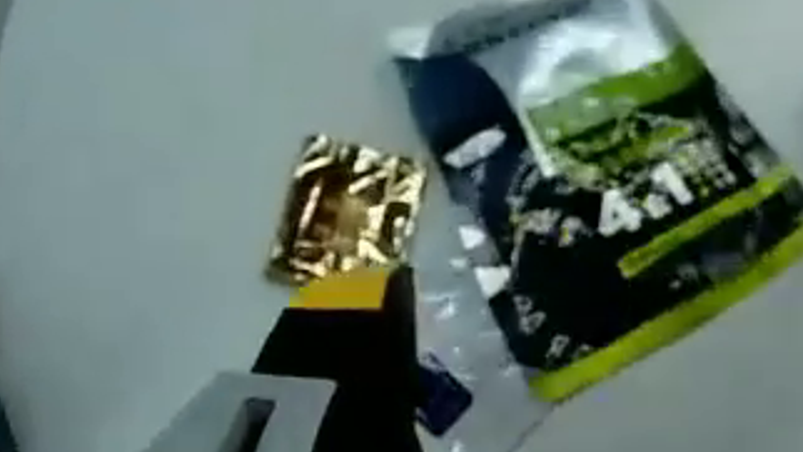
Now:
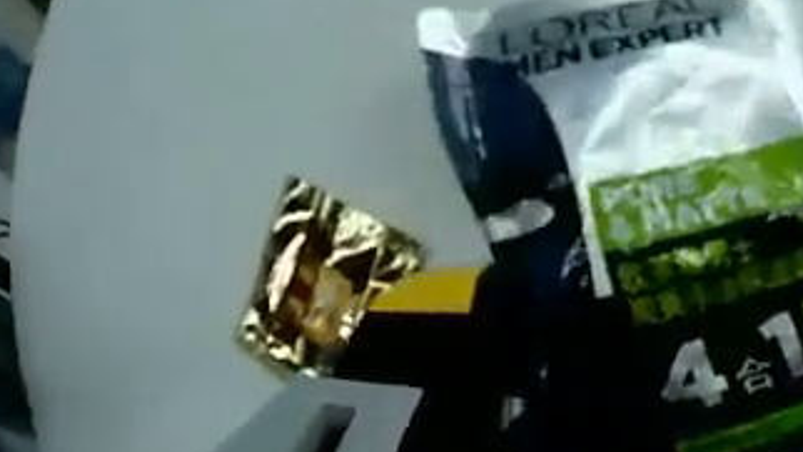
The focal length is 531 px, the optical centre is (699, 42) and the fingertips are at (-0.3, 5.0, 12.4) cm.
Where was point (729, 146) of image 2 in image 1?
[609, 74]
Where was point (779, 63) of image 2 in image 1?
[632, 22]
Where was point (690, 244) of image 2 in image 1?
[597, 132]
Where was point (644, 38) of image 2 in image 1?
[542, 20]
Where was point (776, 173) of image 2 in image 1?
[643, 85]
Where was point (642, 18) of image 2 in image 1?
[538, 9]
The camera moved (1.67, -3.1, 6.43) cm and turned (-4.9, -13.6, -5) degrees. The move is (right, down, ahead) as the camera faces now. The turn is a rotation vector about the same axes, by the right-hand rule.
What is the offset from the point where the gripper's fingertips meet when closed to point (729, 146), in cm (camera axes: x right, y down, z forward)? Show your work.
Match in image 1: (609, 74)
Lens distortion: small
With the camera's turn undone = (609, 74) rotated by (4.9, 13.6, 5) degrees = (735, 26)
Parallax in y = 26 − 146 = -120 px
Pixels from centre = 26 − 42 = -16 px
Depth = (focal length × move down − pixels from centre × move ahead) / parallax = (531 × (-3.1) − (-16) × 6.43) / (-120) = (-1646.1 − (-102.88)) / (-120) = -1543.22 / (-120) = 12.9 cm
Right of the camera = (x − centre x) × depth / focal length = (729 − 699) × 12.9 / 531 = 0.7 cm
Down from the camera = (y − centre y) × depth / focal length = (146 − 42) × 12.9 / 531 = 2.5 cm
From the fingertips = (right, down, depth) − fingertips = (0.7, 2.5, 12.9) − (-0.3, 5.0, 12.4) = (1.0, -2.5, 0.5) cm
Would closing now pinch that exact spot? no
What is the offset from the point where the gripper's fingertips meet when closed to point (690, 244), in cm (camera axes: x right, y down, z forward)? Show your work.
Match in image 1: (597, 132)
Lens distortion: small
With the camera's turn undone = (597, 132) rotated by (4.9, 13.6, 5) degrees = (719, 81)
Parallax in y = 81 − 244 = -163 px
Pixels from centre = 81 − 42 = 39 px
Depth = (focal length × move down − pixels from centre × move ahead) / parallax = (531 × (-3.1) − 39 × 6.43) / (-163) = (-1646.1 − 250.77) / (-163) = -1896.87 / (-163) = 11.6 cm
Right of the camera ≈ -0.2 cm
Down from the camera ≈ 4.7 cm
From the fingertips = (right, down, depth) − fingertips = (-0.2, 4.7, 11.6) − (-0.3, 5.0, 12.4) = (0.1, -0.3, -0.8) cm
Would closing now pinch that exact spot? yes
